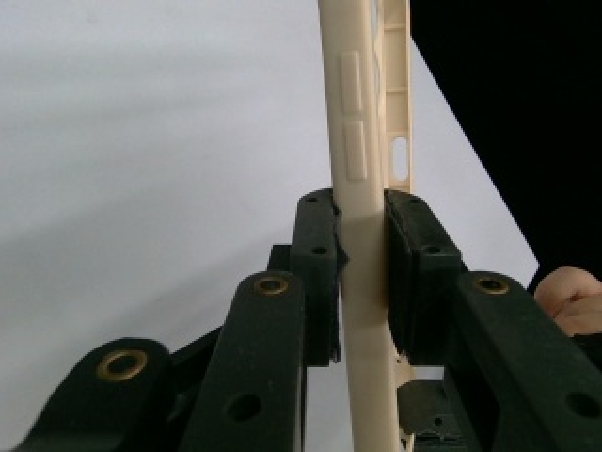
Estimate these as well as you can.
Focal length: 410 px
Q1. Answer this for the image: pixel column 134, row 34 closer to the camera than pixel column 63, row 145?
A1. no

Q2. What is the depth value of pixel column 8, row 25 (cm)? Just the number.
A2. 20.6

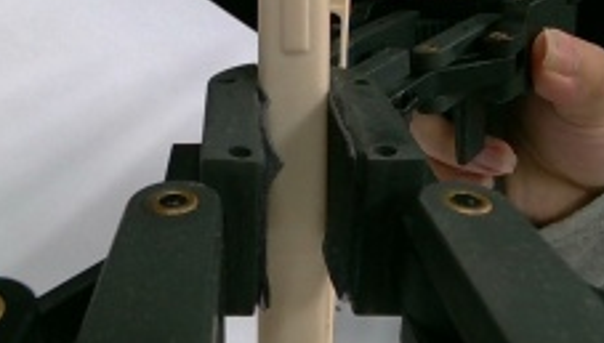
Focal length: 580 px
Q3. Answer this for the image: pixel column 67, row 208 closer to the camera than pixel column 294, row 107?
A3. no

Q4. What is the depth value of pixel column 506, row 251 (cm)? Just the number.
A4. 6.5

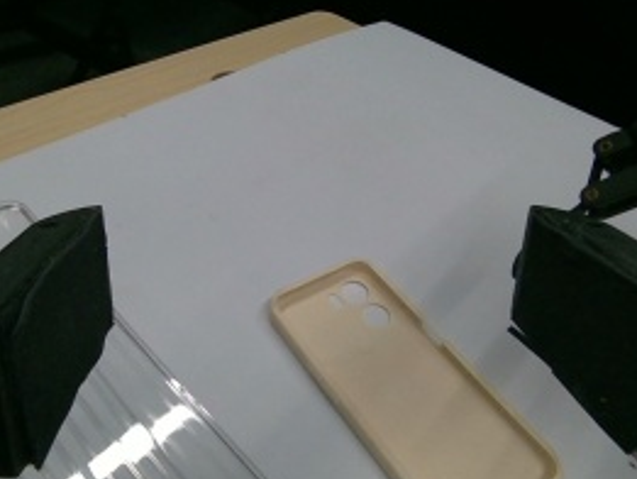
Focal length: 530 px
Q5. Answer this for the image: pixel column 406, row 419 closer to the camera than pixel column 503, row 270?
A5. yes

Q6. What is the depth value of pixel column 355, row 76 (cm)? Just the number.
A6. 55.8

